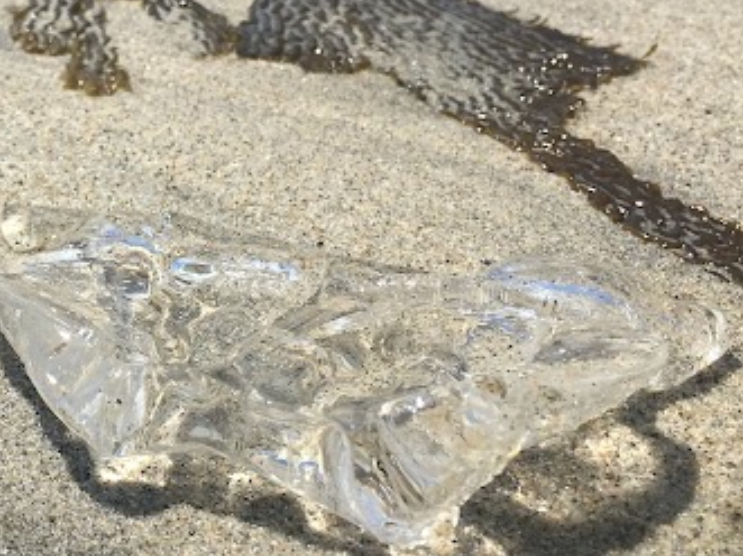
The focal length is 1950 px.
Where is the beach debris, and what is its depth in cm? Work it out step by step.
Pixel: (326, 362)
Edges: (3, 328), (710, 362)
Size in pixels = sqrt((710 - 3)^2 + (362 - 328)^2) = 708 px
Real size ≈ 12.5 cm
Depth = focal length * real size / size in pixels = 1950 * 12.5 / 708 = 34.4 cm
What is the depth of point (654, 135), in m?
0.429
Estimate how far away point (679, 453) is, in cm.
33.7
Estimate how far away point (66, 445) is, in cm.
34.3
